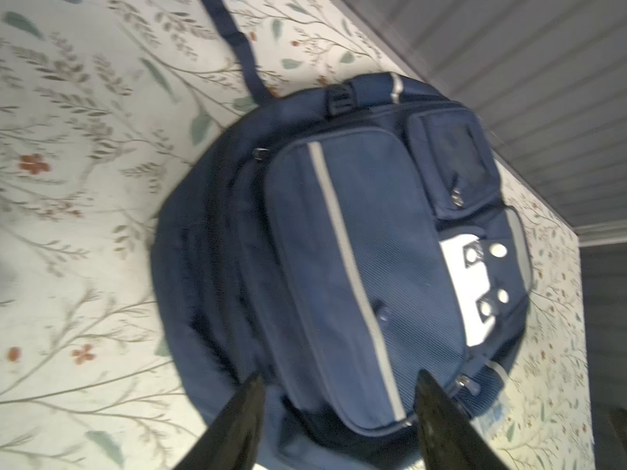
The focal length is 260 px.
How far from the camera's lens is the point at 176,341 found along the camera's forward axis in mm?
206

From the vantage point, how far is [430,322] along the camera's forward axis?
9.20 inches

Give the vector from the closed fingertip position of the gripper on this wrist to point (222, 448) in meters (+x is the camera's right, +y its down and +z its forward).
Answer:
(-0.030, -0.003, -0.029)

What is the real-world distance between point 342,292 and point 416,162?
15.6 cm

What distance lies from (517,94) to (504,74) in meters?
0.049

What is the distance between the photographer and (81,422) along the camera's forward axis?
190 mm

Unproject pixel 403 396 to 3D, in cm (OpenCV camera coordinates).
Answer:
(7.6, 12.6, 21.4)

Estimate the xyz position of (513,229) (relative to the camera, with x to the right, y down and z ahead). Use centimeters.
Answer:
(27.4, -0.7, 33.6)

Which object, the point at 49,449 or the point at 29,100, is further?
the point at 29,100

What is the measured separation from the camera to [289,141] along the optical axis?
0.729 feet

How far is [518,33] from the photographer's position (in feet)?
1.157

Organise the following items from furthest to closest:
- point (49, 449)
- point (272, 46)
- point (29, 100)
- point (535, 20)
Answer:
point (535, 20) → point (272, 46) → point (29, 100) → point (49, 449)

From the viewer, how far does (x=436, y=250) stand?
9.80 inches

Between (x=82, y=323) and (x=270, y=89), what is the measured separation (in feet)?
0.835

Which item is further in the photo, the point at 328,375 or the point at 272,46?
the point at 272,46

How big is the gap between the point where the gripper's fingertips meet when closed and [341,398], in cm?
11.8

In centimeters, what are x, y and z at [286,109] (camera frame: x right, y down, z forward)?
(-2.3, -10.8, 24.6)

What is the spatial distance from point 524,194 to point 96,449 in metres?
0.730

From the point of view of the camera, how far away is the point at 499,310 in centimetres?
28.9

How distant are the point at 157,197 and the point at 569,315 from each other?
801mm

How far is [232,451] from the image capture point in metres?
0.069

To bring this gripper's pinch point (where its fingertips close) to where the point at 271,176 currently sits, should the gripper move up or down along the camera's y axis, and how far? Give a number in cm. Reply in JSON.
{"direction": "up", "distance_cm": 9.2}

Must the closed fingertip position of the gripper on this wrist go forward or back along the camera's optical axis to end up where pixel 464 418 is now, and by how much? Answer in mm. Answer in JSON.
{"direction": "back", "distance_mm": 27}

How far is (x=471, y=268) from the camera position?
27.7 centimetres

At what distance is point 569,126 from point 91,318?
71.0cm

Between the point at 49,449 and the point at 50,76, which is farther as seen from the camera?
the point at 50,76

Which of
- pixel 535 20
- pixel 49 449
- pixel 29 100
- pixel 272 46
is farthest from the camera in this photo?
pixel 535 20
